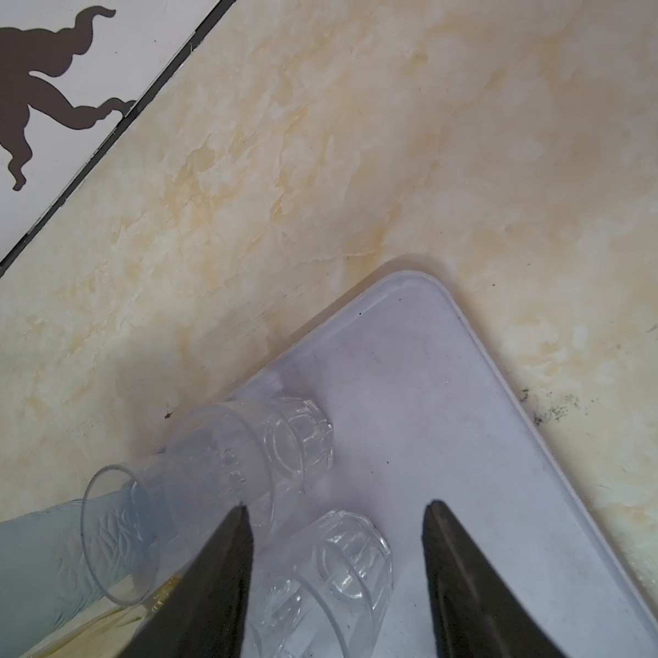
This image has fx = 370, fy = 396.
The tray at [434, 428]: left or right of the hand? Answer: right
Find the distance between the tray at [434, 428] and the camera. (in centimetres) Roughly is fine. Answer: 24
